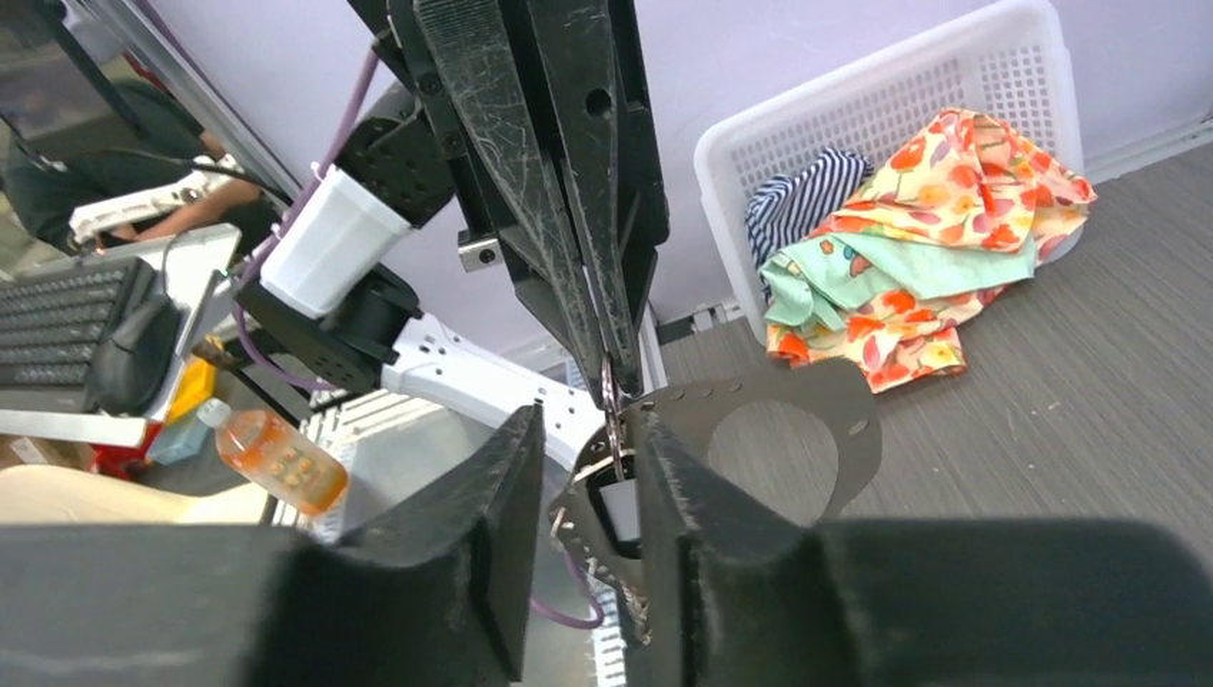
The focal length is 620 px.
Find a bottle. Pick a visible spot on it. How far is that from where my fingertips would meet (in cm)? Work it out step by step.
Where the fingertips would meet: at (586, 426), depth ≈ 14.9 cm
Bottle: at (266, 451), depth ≈ 74.1 cm
Forward = object depth - fingertip depth = 74.1 - 14.9 = 59.2 cm
Right of the fingertips ≈ -39.7 cm
Down from the fingertips ≈ 10.3 cm
Straight-line distance = √(forward² + right² + down²) = √(59.2² + (-39.7)² + 10.3²) = 72.0 cm
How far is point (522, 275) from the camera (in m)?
0.218
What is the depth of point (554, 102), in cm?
17.1
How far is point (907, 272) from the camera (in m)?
0.632
